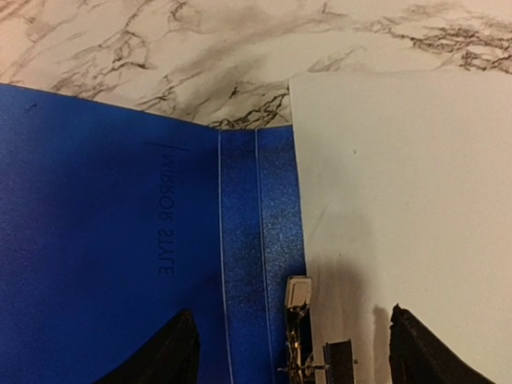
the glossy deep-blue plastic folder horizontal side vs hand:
left
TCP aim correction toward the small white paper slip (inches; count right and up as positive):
(3, 1)
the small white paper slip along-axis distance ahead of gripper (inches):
3
